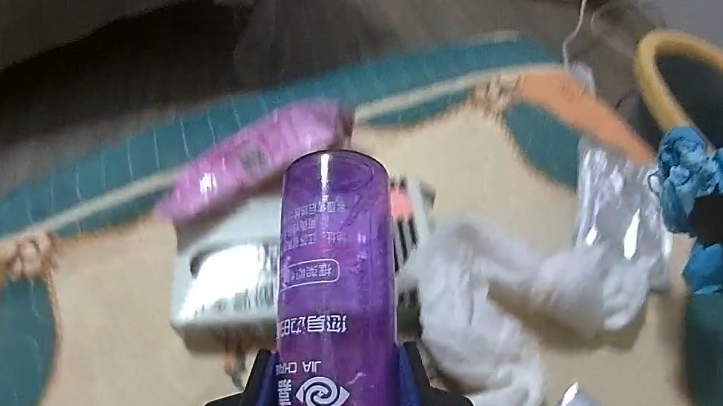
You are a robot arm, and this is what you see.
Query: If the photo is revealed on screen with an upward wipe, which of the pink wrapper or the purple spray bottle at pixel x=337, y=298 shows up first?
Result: the purple spray bottle
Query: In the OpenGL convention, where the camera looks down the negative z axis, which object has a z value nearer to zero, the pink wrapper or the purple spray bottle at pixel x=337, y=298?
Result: the purple spray bottle
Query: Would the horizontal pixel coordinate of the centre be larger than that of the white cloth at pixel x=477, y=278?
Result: no
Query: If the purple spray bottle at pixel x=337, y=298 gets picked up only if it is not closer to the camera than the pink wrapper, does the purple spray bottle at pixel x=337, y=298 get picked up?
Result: no
